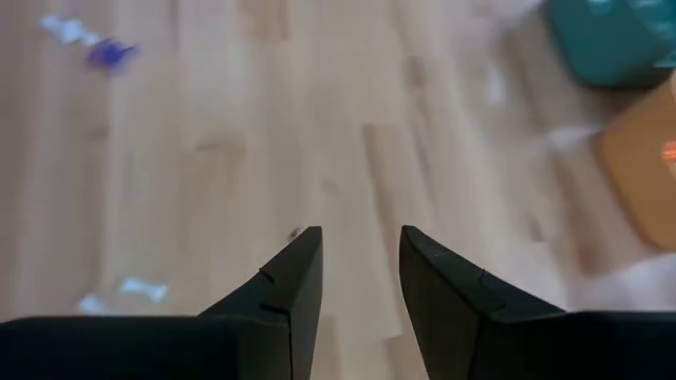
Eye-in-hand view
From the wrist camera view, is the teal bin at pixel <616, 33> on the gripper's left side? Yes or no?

No

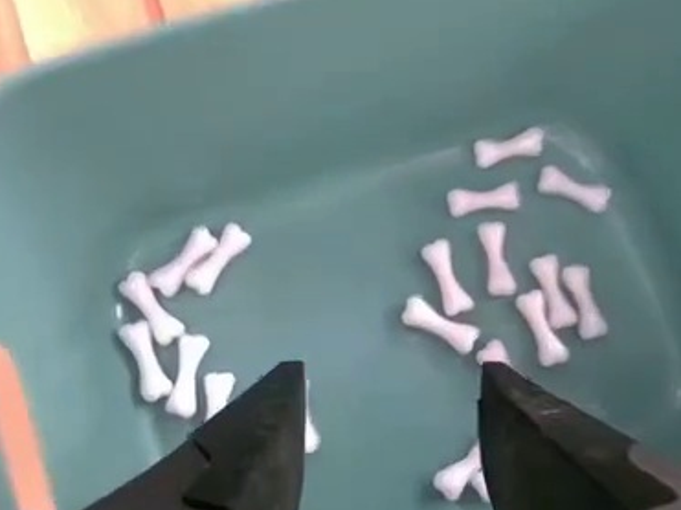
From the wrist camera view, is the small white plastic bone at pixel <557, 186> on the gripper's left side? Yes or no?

No

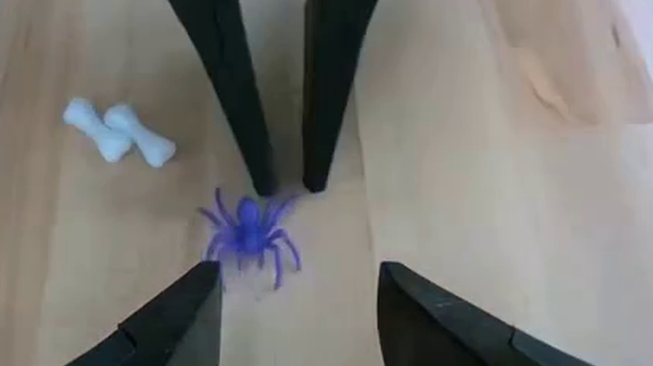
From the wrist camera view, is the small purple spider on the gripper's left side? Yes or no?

Yes

